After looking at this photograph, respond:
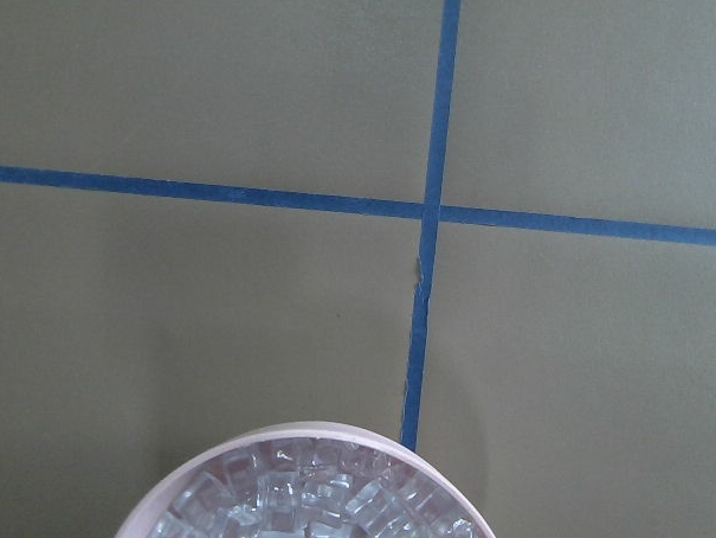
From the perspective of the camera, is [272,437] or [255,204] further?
[255,204]

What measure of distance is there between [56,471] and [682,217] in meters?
0.43

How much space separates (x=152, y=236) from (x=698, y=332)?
1.141 ft

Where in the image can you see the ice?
(308, 510)

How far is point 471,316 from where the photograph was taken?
34.3 cm

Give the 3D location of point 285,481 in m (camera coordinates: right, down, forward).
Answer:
(-0.037, 0.109, 0.280)

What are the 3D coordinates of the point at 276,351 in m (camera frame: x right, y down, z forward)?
(-0.051, 0.052, 0.344)

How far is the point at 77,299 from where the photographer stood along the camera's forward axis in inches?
13.51

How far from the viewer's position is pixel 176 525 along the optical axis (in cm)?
28.4

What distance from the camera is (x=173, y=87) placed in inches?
13.29

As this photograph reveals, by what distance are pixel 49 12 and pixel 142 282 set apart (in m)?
0.18

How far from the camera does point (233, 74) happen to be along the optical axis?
0.34 m

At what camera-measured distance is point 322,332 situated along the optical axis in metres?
0.34

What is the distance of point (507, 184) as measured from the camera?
33.9cm

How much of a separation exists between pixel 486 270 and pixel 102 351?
9.73 inches

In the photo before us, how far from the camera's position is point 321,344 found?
344mm
